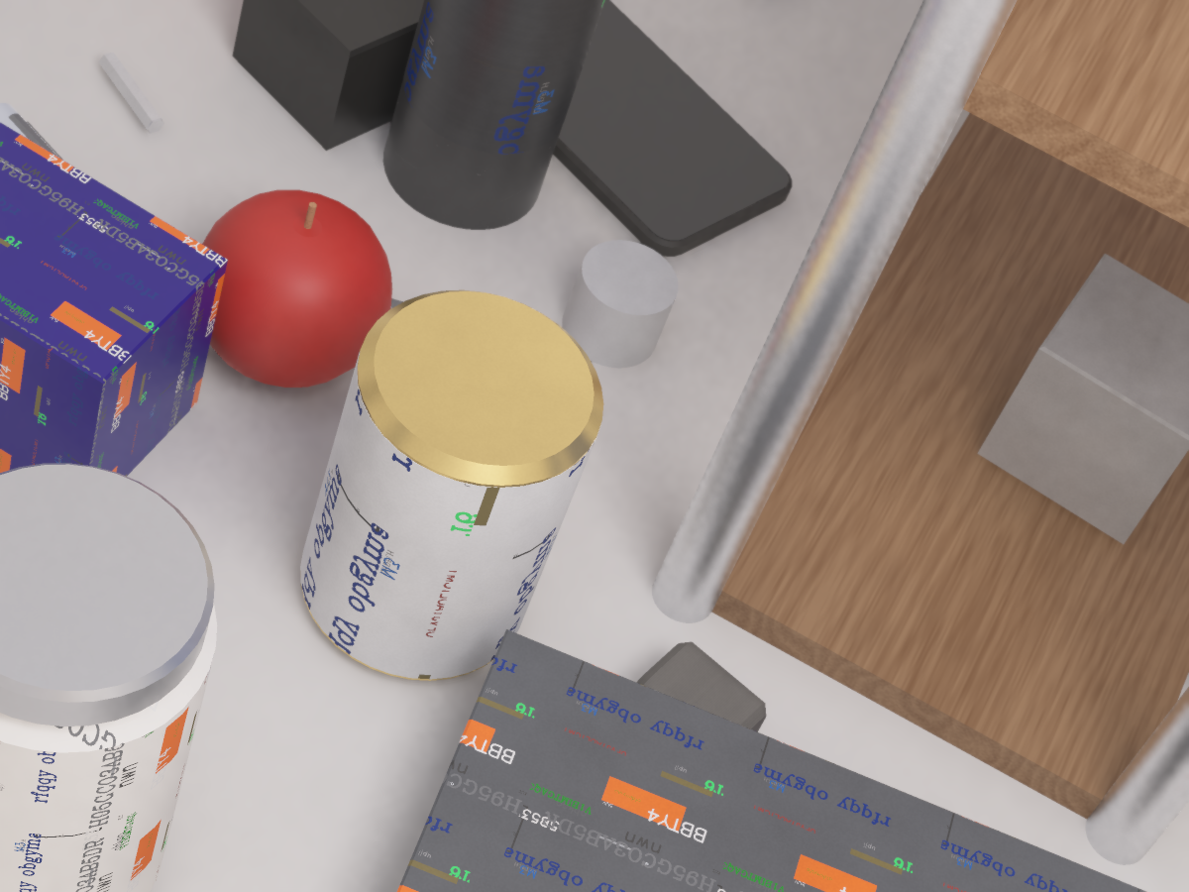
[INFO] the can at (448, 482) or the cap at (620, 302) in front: can
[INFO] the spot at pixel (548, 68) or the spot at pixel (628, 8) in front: spot at pixel (548, 68)
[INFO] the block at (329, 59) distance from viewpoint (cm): 92.9
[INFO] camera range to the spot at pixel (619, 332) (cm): 91.1
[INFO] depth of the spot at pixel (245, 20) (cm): 95.7
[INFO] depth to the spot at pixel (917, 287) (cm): 97.3
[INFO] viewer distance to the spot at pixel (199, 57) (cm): 97.1
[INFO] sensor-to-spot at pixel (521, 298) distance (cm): 93.6
